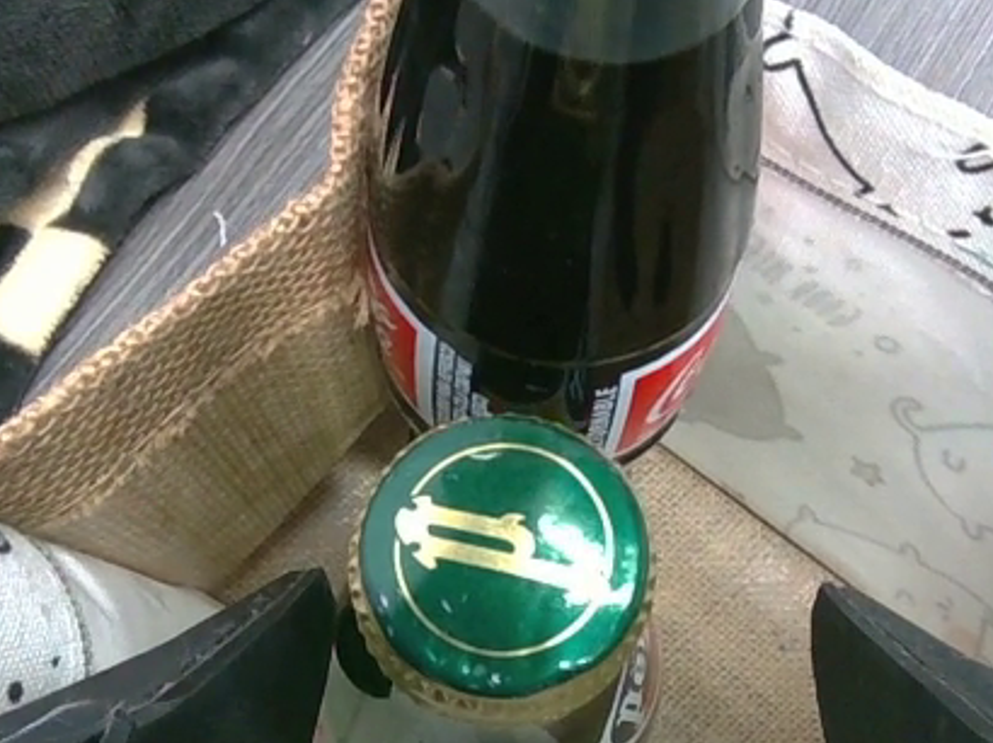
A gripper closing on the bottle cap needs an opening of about 0.037 metres.
